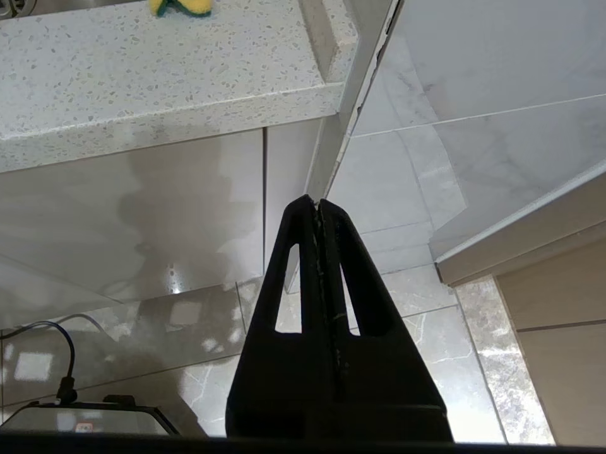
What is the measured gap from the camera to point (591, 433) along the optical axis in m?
1.049

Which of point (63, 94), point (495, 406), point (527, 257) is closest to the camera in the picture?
point (63, 94)

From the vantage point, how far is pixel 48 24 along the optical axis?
0.921 feet

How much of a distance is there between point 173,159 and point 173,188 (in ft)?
0.204

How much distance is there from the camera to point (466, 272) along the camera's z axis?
1.045 metres

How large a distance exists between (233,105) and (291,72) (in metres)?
0.047

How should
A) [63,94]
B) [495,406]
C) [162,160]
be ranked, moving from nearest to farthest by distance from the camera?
1. [63,94]
2. [162,160]
3. [495,406]

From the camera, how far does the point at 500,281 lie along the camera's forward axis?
115.8 centimetres

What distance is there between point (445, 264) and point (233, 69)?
965 millimetres

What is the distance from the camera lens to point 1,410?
90.5 cm

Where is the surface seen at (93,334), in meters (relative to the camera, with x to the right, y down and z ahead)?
(-0.518, 0.265, 0.965)

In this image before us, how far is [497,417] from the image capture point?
1100 millimetres

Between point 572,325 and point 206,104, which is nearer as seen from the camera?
point 206,104

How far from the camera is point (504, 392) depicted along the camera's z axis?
1119 mm

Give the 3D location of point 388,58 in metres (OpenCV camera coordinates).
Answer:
(0.053, -0.106, 0.259)

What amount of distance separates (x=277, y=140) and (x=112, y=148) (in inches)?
5.47

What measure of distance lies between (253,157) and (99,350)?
0.818 m

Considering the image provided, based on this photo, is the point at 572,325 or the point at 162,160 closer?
the point at 162,160

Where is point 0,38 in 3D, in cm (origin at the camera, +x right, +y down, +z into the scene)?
(-21.6, -13.5, 27.4)

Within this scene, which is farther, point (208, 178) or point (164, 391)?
point (164, 391)

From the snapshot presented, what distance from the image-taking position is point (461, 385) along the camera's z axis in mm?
1100

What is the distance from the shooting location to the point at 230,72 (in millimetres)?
279

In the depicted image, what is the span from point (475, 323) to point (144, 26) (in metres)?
1.116
